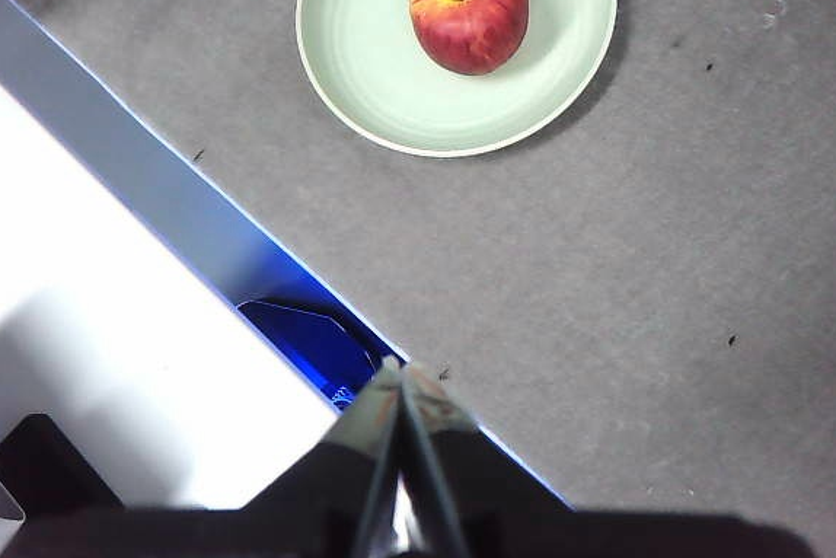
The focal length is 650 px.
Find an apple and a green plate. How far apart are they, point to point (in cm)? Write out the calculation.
Apple: at (469, 2), depth ≈ 36.4 cm
Green plate: at (369, 67), depth ≈ 43.5 cm
Difference in the image plane ≈ 6.1 cm
Depth difference = 43.5 − 36.4 = 7.1 cm
Total distance = √(difference in the image plane² + depth difference²) = √(6.1² + 7.1²) = 9.4 cm
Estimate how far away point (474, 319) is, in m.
0.393
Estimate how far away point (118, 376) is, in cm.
41.1
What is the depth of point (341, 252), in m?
0.413
